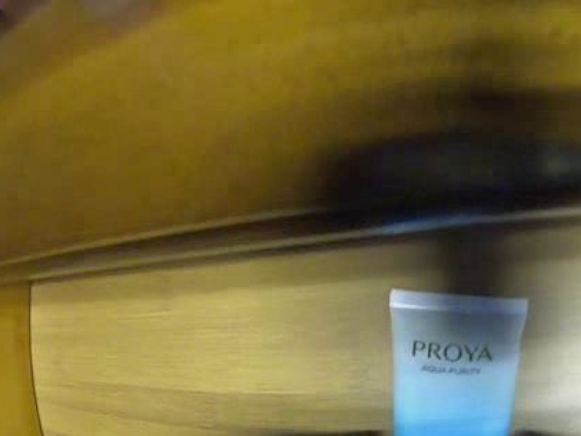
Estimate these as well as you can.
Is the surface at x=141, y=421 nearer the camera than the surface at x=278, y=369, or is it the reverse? the surface at x=278, y=369
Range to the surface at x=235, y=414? 13.9 cm
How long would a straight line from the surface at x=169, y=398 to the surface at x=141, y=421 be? 2.2 cm
